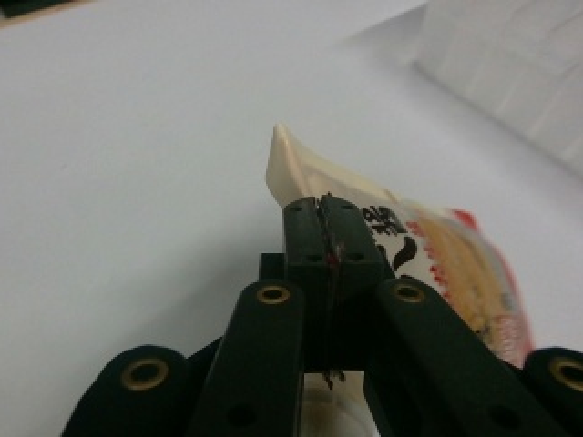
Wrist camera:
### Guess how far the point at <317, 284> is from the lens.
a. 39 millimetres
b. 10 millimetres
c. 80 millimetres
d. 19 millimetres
c

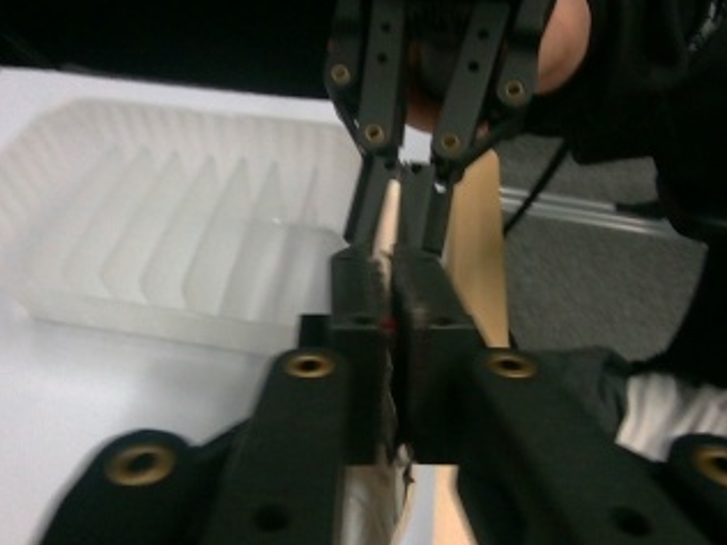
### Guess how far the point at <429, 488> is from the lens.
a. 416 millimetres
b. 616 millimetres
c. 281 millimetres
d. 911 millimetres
c

